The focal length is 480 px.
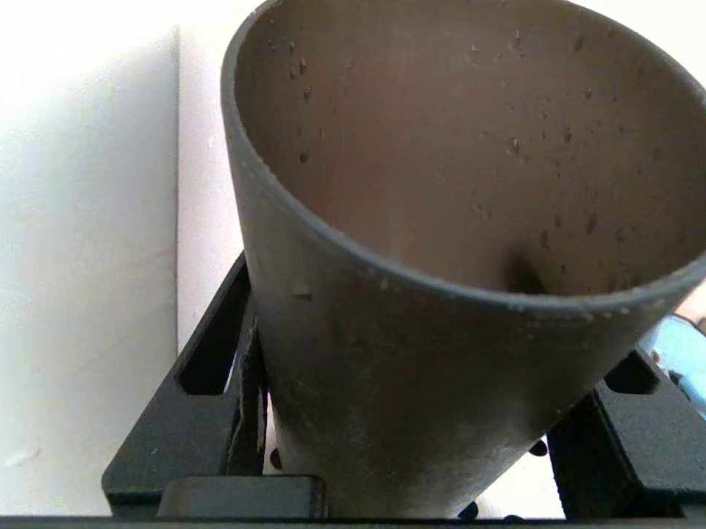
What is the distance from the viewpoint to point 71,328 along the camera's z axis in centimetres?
9.8

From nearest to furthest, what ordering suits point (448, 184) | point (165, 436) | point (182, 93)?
point (165, 436)
point (182, 93)
point (448, 184)

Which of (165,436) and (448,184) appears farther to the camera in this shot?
(448,184)

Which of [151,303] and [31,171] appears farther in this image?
[151,303]

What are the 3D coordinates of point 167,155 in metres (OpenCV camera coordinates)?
(-0.039, -0.023, 0.100)

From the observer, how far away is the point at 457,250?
0.133 metres

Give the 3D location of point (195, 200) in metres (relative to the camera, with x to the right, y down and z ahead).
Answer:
(-0.037, -0.015, 0.114)

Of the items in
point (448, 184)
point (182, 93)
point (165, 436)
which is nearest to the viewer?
point (165, 436)

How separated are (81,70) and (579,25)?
9.1 cm

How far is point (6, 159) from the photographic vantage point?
0.077 meters

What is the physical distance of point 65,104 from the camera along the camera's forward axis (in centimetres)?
8.0

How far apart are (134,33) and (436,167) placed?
74mm

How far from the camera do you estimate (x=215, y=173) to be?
0.121m

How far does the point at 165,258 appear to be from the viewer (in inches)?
4.32

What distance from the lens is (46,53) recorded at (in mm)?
75

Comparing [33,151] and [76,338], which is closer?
[33,151]

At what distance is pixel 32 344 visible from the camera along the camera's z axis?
9.5 centimetres

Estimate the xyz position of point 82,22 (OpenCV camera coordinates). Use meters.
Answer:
(-0.044, -0.039, 0.077)

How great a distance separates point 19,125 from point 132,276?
3.7cm

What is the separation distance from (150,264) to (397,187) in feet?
0.212

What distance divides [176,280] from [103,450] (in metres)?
0.048

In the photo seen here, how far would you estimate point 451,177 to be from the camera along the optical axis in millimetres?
125

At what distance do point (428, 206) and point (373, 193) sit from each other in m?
0.015
